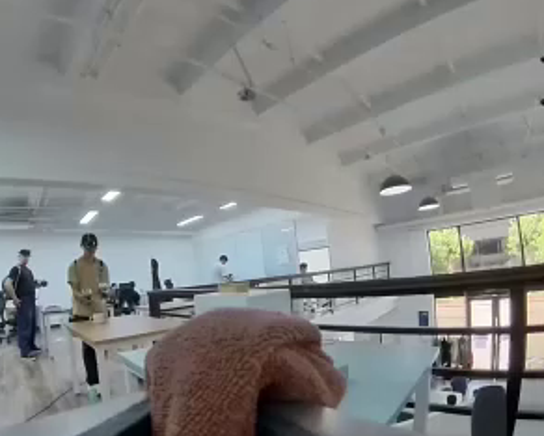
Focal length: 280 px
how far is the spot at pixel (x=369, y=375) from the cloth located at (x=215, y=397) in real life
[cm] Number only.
98.1
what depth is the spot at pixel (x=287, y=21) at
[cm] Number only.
315.6
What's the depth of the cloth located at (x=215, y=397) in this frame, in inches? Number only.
2.7
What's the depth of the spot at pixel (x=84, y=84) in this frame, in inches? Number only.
109.4
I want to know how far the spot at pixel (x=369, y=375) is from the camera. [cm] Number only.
86.0
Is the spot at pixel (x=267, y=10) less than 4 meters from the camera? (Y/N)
Y
